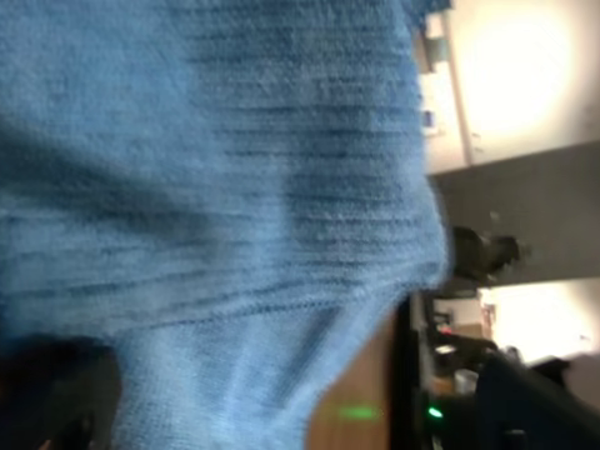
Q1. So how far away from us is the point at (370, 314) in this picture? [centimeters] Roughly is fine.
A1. 18 centimeters

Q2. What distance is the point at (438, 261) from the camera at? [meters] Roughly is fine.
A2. 0.16 meters

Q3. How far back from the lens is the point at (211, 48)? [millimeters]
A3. 126 millimeters

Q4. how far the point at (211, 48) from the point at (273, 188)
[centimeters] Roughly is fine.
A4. 5 centimeters

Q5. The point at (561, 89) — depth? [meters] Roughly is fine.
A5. 3.60 meters

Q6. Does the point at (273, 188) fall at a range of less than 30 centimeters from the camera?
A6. yes

